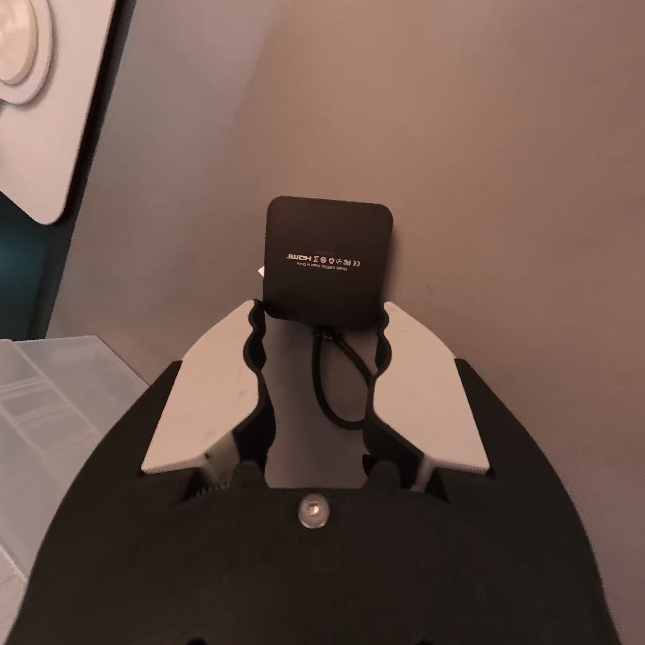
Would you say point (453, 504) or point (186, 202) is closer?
point (453, 504)

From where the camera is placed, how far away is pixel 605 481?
0.407 feet

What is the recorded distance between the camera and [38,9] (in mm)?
185

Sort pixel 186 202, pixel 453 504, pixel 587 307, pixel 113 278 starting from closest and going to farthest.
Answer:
1. pixel 453 504
2. pixel 587 307
3. pixel 186 202
4. pixel 113 278

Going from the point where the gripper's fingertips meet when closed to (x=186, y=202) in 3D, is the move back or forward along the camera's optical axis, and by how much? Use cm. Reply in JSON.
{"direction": "forward", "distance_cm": 3.4}

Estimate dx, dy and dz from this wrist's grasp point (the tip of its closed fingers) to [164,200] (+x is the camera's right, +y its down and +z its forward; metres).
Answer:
(-0.107, -0.073, 0.039)

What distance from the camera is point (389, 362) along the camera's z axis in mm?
89

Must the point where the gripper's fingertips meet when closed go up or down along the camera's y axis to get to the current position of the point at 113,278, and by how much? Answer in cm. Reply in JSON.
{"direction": "up", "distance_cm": 2.5}

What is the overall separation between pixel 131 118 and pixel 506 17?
0.217 meters

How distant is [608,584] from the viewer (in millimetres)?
130

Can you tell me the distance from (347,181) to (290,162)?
35 millimetres

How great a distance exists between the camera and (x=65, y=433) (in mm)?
149

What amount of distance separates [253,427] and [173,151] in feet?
0.626

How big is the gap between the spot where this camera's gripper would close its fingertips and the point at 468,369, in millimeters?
78

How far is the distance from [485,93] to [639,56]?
0.050 metres

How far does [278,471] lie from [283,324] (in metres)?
0.102

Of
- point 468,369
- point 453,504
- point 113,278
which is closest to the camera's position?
point 453,504

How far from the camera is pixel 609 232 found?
0.366 feet

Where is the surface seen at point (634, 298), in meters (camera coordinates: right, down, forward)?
(0.129, -0.010, 0.112)

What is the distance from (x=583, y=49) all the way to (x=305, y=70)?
0.392ft

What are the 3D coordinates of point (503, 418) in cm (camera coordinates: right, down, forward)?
(4.8, 2.5, 7.1)

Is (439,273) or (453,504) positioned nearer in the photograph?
(453,504)

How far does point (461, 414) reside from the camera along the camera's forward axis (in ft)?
0.237

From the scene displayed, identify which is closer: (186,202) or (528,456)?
(528,456)

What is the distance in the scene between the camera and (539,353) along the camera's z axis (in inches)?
4.94

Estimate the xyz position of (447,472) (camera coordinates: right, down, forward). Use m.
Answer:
(0.028, 0.033, 0.060)

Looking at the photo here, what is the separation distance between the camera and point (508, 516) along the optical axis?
52 millimetres
